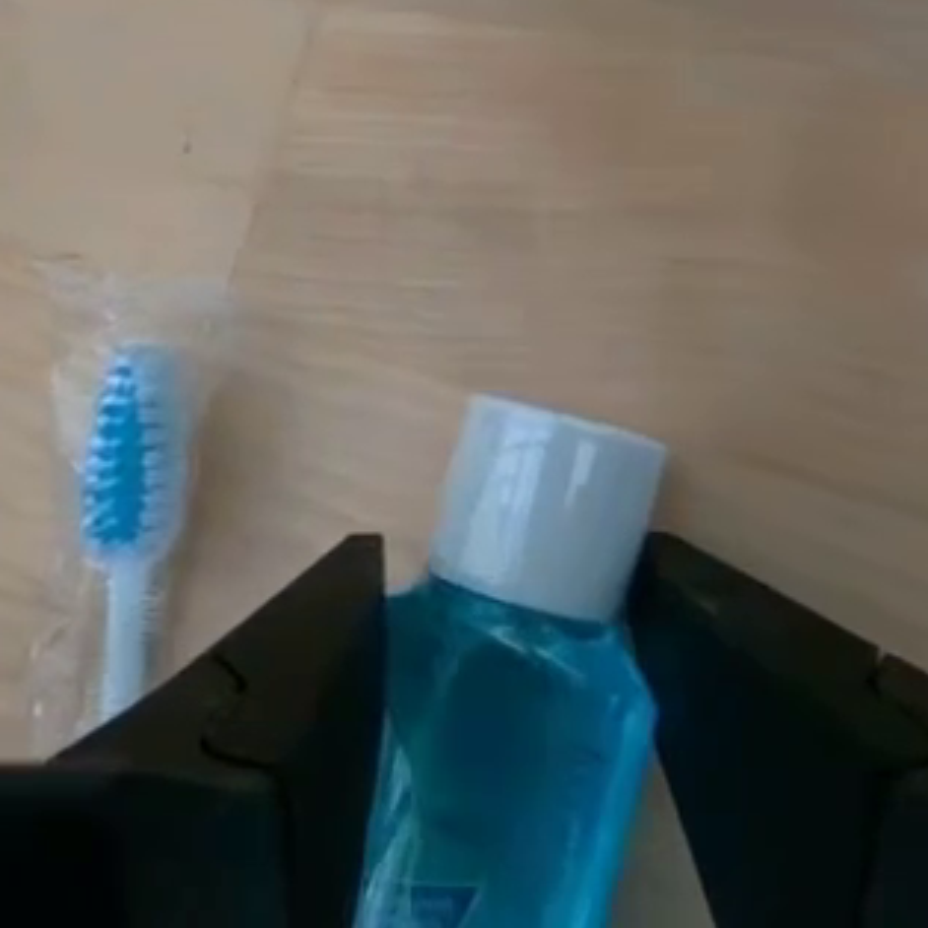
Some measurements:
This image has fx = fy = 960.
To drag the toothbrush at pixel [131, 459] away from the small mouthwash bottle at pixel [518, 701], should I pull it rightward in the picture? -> no
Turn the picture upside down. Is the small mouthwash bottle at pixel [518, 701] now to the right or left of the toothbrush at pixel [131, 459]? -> left
